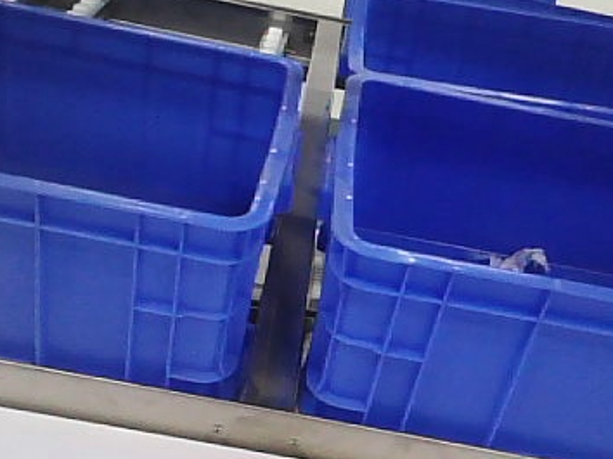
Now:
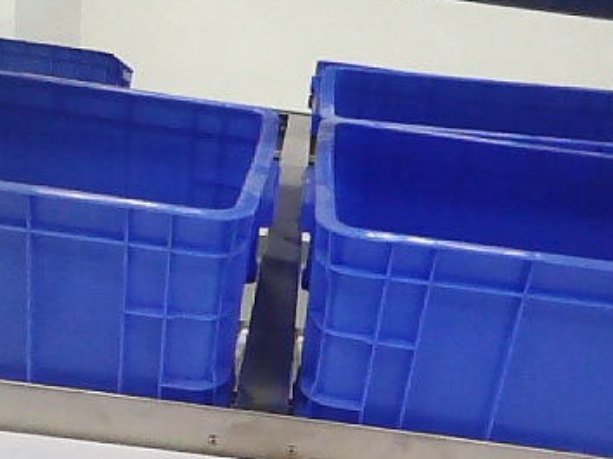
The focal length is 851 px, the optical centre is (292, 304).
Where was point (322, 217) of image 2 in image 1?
[339, 227]
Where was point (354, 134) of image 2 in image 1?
[382, 92]
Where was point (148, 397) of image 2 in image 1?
[155, 387]
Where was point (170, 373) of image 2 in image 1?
[178, 362]
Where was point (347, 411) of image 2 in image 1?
[351, 411]
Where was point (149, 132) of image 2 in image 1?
[167, 77]
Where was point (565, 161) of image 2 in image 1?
[601, 134]
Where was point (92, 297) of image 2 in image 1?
[101, 290]
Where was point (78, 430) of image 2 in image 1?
[86, 412]
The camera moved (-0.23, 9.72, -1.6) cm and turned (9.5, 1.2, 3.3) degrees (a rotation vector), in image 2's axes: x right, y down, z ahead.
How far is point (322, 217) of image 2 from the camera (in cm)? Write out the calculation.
Same point in image 1: (339, 227)
Lens distortion: small
Without the rotation = (339, 227) rotated by (-9.5, -1.2, -3.3) degrees = (321, 366)
Parallax in y = 366 - 217 = 149 px
Pixels from centre = 366 - 304 = 62 px
Depth = (focal length * move down - pixels from centre * move ahead) / parallax = (851 * 9.72 - 62 * (-1.6)) / 149 = (8271.72 - (-99.2)) / 149 = 8370.92 / 149 = 56.2 cm
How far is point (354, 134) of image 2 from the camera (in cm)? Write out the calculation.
Same point in image 1: (382, 92)
Lens distortion: small
Without the rotation = (382, 92) rotated by (-9.5, -1.2, -3.3) degrees = (354, 233)
Parallax in y = 233 - 134 = 99 px
Pixels from centre = 233 - 304 = -71 px
Depth = (focal length * move down - pixels from centre * move ahead) / parallax = (851 * 9.72 - (-71) * (-1.6)) / 99 = (8271.72 - 113.6) / 99 = 8158.12 / 99 = 82.4 cm
